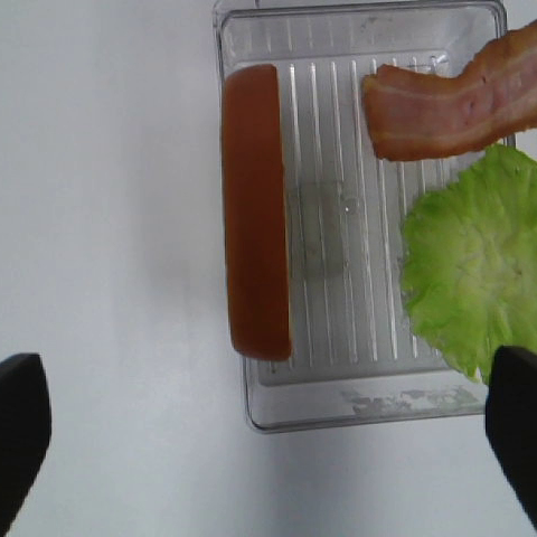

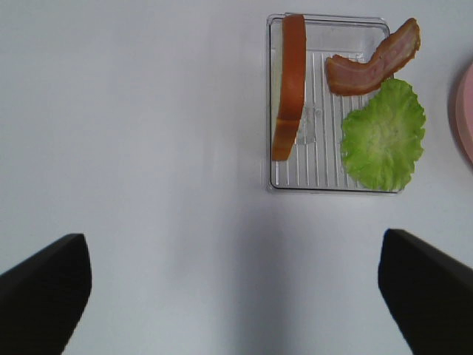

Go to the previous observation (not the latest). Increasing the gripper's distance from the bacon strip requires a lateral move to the left.
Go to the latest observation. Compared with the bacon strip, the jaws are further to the left in the image.
